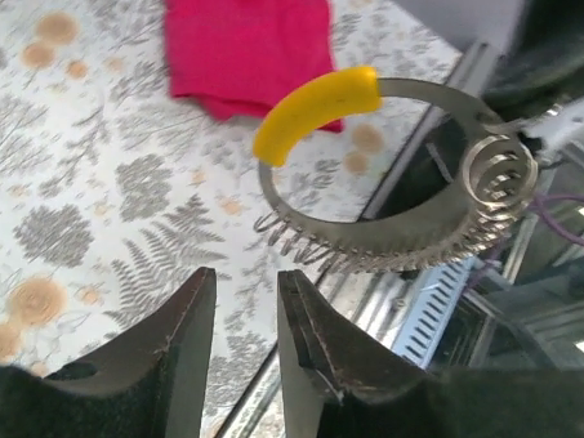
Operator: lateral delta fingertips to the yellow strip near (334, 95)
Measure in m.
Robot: 0.032 metres right
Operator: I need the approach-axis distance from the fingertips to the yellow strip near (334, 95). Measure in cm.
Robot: 6.7 centimetres
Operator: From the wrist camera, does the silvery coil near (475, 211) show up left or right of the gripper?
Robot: right
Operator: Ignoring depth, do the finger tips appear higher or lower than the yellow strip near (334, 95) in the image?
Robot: lower
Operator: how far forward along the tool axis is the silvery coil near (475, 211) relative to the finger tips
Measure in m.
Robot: 0.027 metres
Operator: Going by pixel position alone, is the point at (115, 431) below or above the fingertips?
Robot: below
